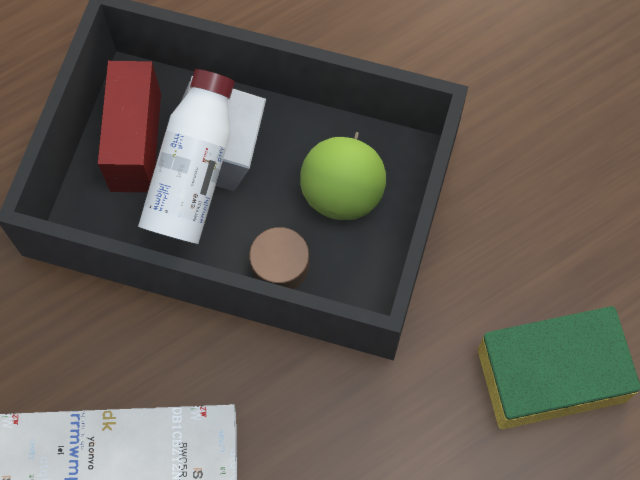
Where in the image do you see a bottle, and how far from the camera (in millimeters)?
(190, 160), 808 millimeters

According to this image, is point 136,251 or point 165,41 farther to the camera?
point 165,41

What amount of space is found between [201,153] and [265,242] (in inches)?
3.89

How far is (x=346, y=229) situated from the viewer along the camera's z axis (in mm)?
903

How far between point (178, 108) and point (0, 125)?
0.20 metres

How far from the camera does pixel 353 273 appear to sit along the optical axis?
2.921ft

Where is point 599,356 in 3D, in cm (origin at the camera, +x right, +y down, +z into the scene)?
(20.0, 8.3, 82.7)

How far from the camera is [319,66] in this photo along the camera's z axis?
0.88m

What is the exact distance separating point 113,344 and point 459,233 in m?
0.28

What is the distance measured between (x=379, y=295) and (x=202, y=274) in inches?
5.79

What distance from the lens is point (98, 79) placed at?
0.94 m

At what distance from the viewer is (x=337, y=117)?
3.077 ft

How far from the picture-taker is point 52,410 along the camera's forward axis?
856 mm

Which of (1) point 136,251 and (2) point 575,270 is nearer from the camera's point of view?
(1) point 136,251

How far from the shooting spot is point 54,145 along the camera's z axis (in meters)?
0.88

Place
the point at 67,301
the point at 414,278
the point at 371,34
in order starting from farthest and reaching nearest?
the point at 371,34 → the point at 67,301 → the point at 414,278

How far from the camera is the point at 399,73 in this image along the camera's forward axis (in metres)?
0.87

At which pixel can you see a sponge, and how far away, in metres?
[558, 367], 0.825 metres

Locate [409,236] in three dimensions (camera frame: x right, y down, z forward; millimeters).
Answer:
(70, -3, 901)
